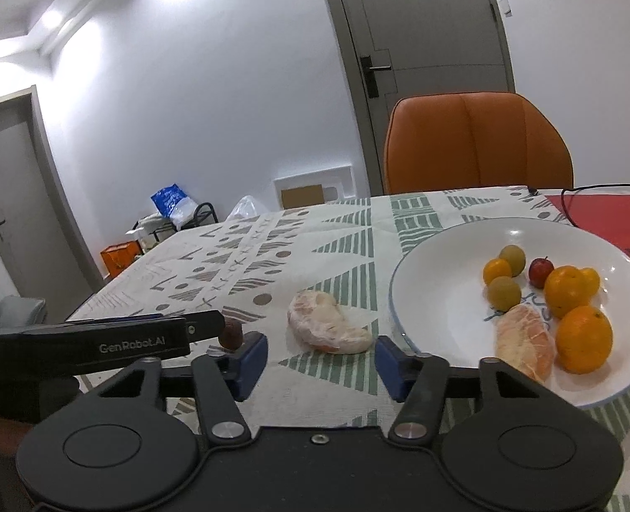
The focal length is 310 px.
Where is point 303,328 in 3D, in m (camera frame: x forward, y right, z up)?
(0.224, -0.008, -0.053)

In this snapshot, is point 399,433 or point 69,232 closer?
point 399,433

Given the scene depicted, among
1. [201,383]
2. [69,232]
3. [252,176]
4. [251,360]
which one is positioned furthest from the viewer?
[69,232]

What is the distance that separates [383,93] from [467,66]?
1.599ft

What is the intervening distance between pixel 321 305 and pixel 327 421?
10.5 cm

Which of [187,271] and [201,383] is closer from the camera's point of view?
[201,383]

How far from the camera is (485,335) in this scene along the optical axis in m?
0.187

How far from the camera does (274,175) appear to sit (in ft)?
5.825

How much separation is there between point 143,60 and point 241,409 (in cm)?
222.7

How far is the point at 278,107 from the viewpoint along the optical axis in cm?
157.6

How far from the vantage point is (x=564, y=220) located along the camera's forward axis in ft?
0.891

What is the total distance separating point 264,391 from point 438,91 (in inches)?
64.23

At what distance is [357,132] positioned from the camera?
156.2cm

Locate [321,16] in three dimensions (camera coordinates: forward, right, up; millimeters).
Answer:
(1277, 25, 1261)

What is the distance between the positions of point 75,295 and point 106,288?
247.4 centimetres

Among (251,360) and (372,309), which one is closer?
(251,360)

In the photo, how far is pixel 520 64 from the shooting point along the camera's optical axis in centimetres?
106.2

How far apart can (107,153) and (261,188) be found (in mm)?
1337

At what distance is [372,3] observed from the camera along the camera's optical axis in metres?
1.192

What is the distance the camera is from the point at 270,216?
53.5 centimetres

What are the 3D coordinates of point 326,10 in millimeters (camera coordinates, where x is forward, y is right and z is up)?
(1255, 51, 1289)

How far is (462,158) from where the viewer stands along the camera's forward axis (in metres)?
0.651

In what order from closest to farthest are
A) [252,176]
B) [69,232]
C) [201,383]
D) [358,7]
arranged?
[201,383], [358,7], [252,176], [69,232]
